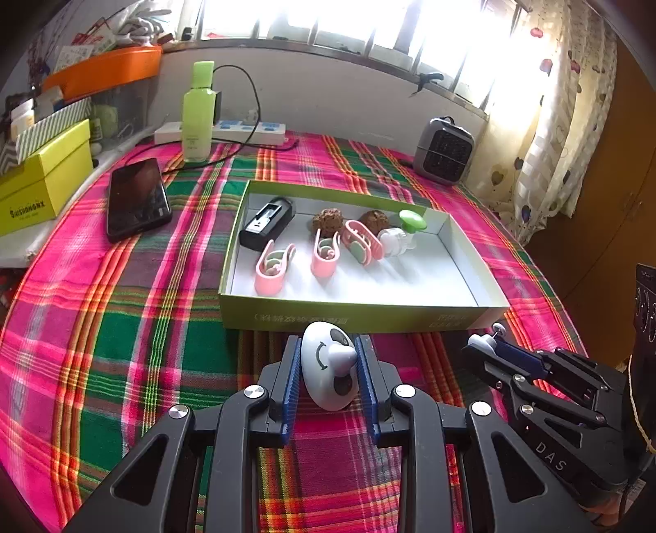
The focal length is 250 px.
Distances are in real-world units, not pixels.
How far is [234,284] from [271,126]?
37.6 centimetres

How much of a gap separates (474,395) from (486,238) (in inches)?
11.59

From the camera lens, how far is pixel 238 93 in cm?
46.0

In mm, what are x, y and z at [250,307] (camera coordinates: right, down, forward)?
(-45, 17, 141)

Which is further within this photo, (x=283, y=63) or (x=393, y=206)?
(x=283, y=63)

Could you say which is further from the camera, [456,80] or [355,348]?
[456,80]

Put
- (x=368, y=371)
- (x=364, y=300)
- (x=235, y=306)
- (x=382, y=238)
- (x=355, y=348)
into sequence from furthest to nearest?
1. (x=382, y=238)
2. (x=364, y=300)
3. (x=235, y=306)
4. (x=355, y=348)
5. (x=368, y=371)

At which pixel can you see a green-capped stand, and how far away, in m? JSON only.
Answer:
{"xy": [412, 222], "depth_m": 0.250}

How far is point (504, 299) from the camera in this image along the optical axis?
19.7cm

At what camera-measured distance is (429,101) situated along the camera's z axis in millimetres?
537

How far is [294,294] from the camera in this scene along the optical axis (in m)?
0.190

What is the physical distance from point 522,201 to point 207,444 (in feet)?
2.524

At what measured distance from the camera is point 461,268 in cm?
26.2

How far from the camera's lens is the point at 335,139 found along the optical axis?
509 millimetres

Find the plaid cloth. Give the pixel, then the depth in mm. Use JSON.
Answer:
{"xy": [123, 328], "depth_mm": 134}

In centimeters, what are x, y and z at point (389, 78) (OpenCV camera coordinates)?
(15.7, -51.4, 48.5)

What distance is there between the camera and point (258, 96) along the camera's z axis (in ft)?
1.573

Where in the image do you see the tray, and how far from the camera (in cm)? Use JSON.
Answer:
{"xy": [361, 318], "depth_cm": 16.2}

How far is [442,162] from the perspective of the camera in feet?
1.439

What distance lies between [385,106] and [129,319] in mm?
697
